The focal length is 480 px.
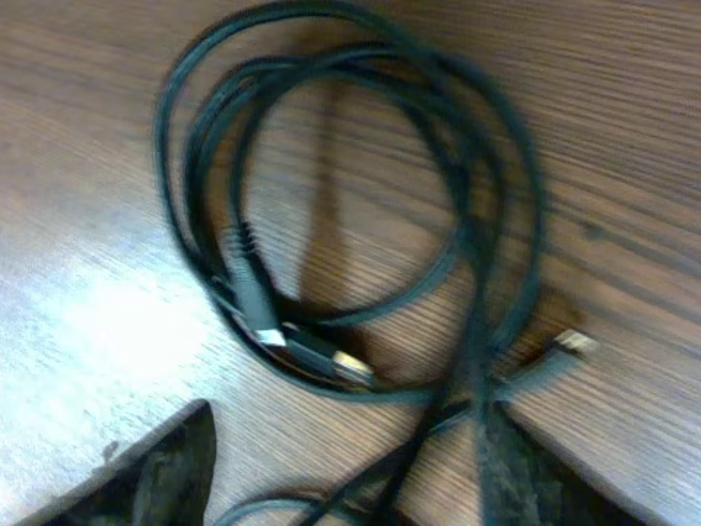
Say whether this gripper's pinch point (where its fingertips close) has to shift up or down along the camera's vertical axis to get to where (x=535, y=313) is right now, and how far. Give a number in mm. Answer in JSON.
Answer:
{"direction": "up", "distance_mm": 19}

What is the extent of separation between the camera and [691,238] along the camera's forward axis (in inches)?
5.09

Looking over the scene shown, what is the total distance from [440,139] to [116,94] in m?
0.152

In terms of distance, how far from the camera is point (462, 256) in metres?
0.156

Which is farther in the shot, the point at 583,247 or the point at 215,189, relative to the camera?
the point at 215,189

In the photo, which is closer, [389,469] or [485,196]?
[485,196]

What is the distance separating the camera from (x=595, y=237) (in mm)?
139

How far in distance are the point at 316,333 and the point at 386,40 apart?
0.107m

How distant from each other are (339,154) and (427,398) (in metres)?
0.092

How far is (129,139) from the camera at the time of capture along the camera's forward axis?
21.2 cm

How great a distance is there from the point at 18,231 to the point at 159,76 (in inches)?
5.02

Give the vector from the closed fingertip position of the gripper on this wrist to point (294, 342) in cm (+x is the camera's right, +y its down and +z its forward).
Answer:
(-2.0, -0.5, 7.8)

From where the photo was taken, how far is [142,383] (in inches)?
8.91

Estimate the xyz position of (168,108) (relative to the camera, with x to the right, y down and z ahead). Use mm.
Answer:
(-77, -65, 199)

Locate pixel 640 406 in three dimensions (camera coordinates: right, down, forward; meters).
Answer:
(0.086, 0.042, 0.139)

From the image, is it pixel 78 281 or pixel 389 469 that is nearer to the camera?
pixel 389 469

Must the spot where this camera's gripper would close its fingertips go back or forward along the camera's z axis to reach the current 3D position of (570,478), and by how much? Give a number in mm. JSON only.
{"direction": "back", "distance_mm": 31}

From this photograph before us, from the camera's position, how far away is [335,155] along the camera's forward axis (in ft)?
0.561

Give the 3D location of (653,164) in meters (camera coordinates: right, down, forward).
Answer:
(0.084, -0.027, 0.131)

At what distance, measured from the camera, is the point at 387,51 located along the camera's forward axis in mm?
154

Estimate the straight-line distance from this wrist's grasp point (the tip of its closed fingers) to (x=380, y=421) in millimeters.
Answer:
85

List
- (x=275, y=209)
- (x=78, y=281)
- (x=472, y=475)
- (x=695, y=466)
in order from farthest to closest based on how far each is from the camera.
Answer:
(x=78, y=281), (x=275, y=209), (x=472, y=475), (x=695, y=466)

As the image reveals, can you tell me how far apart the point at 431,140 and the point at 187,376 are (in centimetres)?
14.7

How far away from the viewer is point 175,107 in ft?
0.653

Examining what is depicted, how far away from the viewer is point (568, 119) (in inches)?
5.45

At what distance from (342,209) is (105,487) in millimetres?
124

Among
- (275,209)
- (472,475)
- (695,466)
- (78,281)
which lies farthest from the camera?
(78,281)
